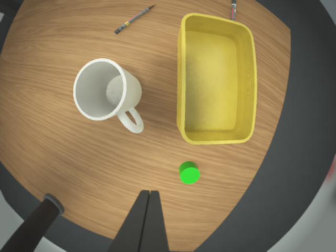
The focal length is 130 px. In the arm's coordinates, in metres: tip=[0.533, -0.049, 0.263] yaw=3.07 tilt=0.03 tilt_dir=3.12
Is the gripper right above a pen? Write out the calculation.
Pen: at (233, 10)
Where the gripper would land: (158, 130)
Gap right in the image: about 0.155 m
Gap up in the image: about 0.260 m
Image right, in the arm's axes = (cos(yaw), sin(yaw)) = (cos(3.07), sin(3.07)) = (-0.997, 0.072)
Image up, in the arm's axes = (-sin(yaw), cos(yaw)) = (-0.072, -0.997)
Move = gap right * image right + gap up * image up = 0.155 * (-0.997, 0.072) + 0.260 * (-0.072, -0.997) = (-0.173, -0.248) m
Target = tip + move = (0.533, -0.049) + (-0.173, -0.248) = (0.360, -0.297) m
Distance to move = sqrt((-0.173)^2 + (-0.248)^2) = 0.302 m
Lined up (within 0.02 m)? 0.302 >= 0.02, so no
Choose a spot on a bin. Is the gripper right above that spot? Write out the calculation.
Bin: at (216, 80)
Where the gripper would land: (158, 130)
Gap right in the image: about 0.103 m
Gap up in the image: about 0.092 m
Image right, in the arm's axes = (cos(yaw), sin(yaw)) = (cos(3.07), sin(3.07)) = (-0.997, 0.072)
Image up, in the arm's axes = (-sin(yaw), cos(yaw)) = (-0.072, -0.997)
Move = gap right * image right + gap up * image up = 0.103 * (-0.997, 0.072) + 0.092 * (-0.072, -0.997) = (-0.109, -0.084) m
Target = tip + move = (0.533, -0.049) + (-0.109, -0.084) = (0.424, -0.133) m
Distance to move = sqrt((-0.109)^2 + (-0.084)^2) = 0.138 m
Lined up (within 0.02 m)? 0.138 >= 0.02, so no
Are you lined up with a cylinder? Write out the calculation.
Cylinder: at (189, 172)
Where the gripper would land: (158, 130)
Gap right in the image: about 0.054 m
Gap up in the image: about -0.073 m
Image right, in the arm's axes = (cos(yaw), sin(yaw)) = (cos(3.07), sin(3.07)) = (-0.997, 0.072)
Image up, in the arm's axes = (-sin(yaw), cos(yaw)) = (-0.072, -0.997)
Move = gap right * image right + gap up * image up = 0.054 * (-0.997, 0.072) + (-0.073) * (-0.072, -0.997) = (-0.049, 0.077) m
Target = tip + move = (0.533, -0.049) + (-0.049, 0.077) = (0.484, 0.028) m
Distance to move = sqrt((-0.049)^2 + 0.077^2) = 0.091 m
Lined up (within 0.02 m)? 0.091 >= 0.02, so no
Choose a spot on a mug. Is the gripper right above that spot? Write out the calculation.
Mug: at (107, 93)
Where the gripper would land: (158, 130)
Gap right in the image: about -0.092 m
Gap up in the image: about 0.070 m
Image right, in the arm's axes = (cos(yaw), sin(yaw)) = (cos(3.07), sin(3.07)) = (-0.997, 0.072)
Image up, in the arm's axes = (-sin(yaw), cos(yaw)) = (-0.072, -0.997)
Move = gap right * image right + gap up * image up = -0.092 * (-0.997, 0.072) + 0.070 * (-0.072, -0.997) = (0.087, -0.076) m
Target = tip + move = (0.533, -0.049) + (0.087, -0.076) = (0.620, -0.125) m
Distance to move = sqrt(0.087^2 + (-0.076)^2) = 0.116 m
Lined up (within 0.02 m)? 0.116 >= 0.02, so no
